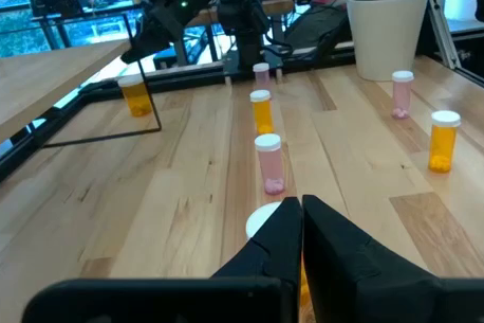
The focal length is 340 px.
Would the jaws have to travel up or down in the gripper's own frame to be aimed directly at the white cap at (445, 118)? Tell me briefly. You'd move down.
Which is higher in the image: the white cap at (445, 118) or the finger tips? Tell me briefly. The white cap at (445, 118) is higher in the image.
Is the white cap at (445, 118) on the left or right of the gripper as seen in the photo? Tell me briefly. I'd say right.
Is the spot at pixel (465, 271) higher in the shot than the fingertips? No.
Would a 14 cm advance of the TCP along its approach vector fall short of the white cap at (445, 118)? Yes
